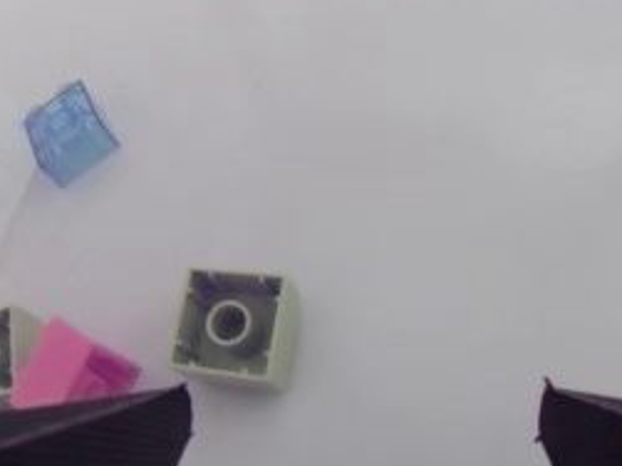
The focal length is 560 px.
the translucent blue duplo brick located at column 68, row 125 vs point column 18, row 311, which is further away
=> translucent blue duplo brick located at column 68, row 125
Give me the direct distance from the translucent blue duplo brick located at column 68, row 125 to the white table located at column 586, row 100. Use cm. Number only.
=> 20.4
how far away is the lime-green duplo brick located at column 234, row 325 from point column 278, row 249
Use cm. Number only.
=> 3.6
